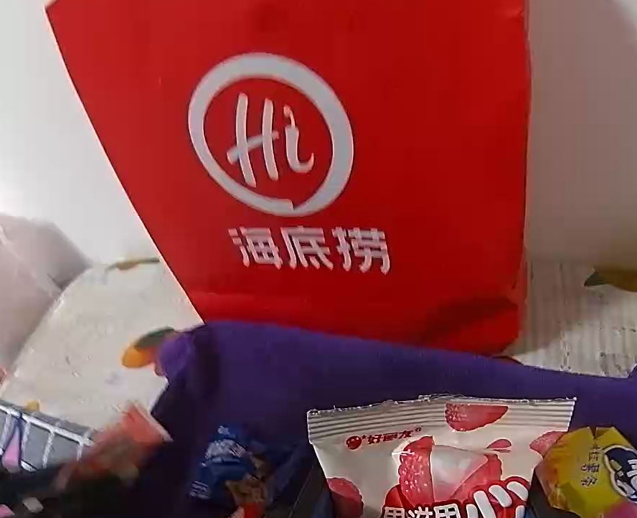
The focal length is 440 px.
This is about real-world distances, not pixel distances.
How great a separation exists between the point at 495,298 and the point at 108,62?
0.777 ft

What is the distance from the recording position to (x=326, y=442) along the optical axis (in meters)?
0.095

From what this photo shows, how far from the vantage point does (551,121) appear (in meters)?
0.255

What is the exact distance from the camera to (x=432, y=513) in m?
0.082

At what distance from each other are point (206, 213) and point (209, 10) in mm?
114

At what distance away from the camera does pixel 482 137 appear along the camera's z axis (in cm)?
16.2

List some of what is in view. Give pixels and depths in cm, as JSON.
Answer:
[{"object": "white-and-red lychee snack pouch", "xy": [436, 510], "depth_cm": 8.2}, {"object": "red paper bag", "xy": [328, 108], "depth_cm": 17.6}]

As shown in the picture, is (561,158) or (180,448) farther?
(561,158)

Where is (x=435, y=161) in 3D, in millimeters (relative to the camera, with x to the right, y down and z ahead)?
(46, -42, 176)

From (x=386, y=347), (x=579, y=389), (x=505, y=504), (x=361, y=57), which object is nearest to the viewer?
(x=505, y=504)

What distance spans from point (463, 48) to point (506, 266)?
4.22 inches

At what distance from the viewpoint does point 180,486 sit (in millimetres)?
230

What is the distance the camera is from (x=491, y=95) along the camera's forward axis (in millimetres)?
150

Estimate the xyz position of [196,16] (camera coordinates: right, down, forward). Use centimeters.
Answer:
(-5.7, -10.5, 16.5)

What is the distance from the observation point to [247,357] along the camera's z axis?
27.1 cm

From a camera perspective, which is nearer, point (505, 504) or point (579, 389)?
point (505, 504)

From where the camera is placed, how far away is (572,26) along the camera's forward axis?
0.695 feet

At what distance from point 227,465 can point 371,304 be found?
120 mm
